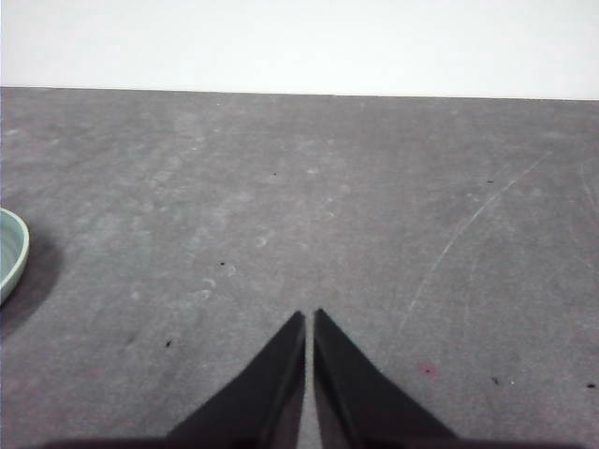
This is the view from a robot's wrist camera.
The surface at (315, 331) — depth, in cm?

10.6 centimetres

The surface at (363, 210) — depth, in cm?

40.5 centimetres

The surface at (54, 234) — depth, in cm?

36.8 centimetres

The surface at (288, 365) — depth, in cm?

8.9 centimetres

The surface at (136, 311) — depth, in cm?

29.1 centimetres

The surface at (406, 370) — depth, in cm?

25.3 centimetres

